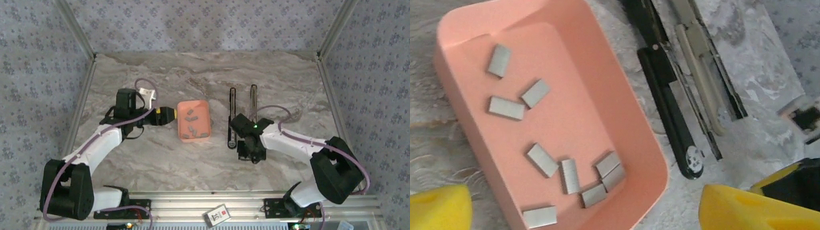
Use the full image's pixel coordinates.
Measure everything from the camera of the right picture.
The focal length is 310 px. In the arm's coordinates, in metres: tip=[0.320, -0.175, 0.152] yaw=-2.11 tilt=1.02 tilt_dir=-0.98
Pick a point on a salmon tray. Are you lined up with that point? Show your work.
Salmon tray: pixel (474, 37)
Going straight down, the gripper lands at: (460, 215)
Error right in the picture ≈ -0.012 m (measured parallel to the ground, though from here the point appears right of the landing spot)
Error up in the picture ≈ 0.125 m
Picture right, in the arm's axes = (cos(yaw), sin(yaw)) = (cos(-2.11), sin(-2.11)) = (-0.513, -0.858)
Picture up, in the arm's axes = (-sin(yaw), cos(yaw)) = (0.858, -0.513)
Move = error right × picture right + error up × picture up = -0.012 × (-0.513, -0.858) + 0.125 × (0.858, -0.513) = (0.113, -0.054) m
Target = tip + move = (0.320, -0.175) + (0.113, -0.054) = (0.433, -0.229) m
Distance to move = √(0.113² + (-0.054)²) = 0.125 m
Lined up (within 0.02 m)? 0.125 ≥ 0.02, so no
